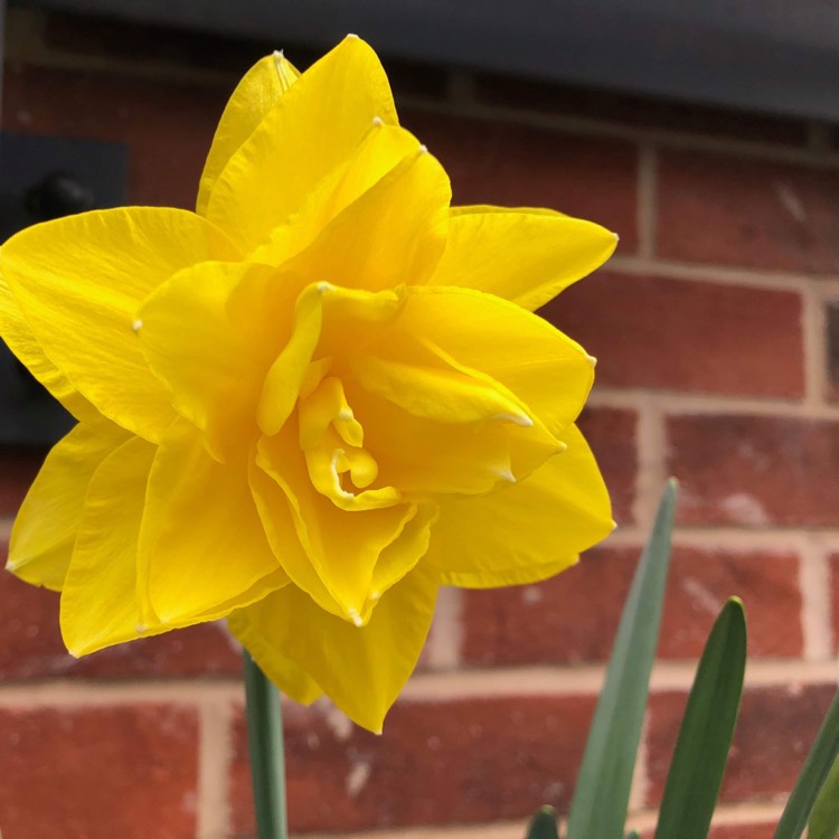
Operator: Could you tell me how far apart the red brick seen at x=601, y=597 and the spot at x=745, y=168 really are?
a: 0.14 m
b: 0.66 m
c: 0.30 m
Robot: c
Operator: Depth to the red brick seen at x=601, y=597, please.
a: 0.55 m
b: 0.23 m
c: 0.85 m
d: 0.36 m
Robot: c
Operator: From the camera's point of view, is the spot at x=281, y=125 or the spot at x=745, y=168 farther away?
a: the spot at x=281, y=125
b: the spot at x=745, y=168
Robot: b
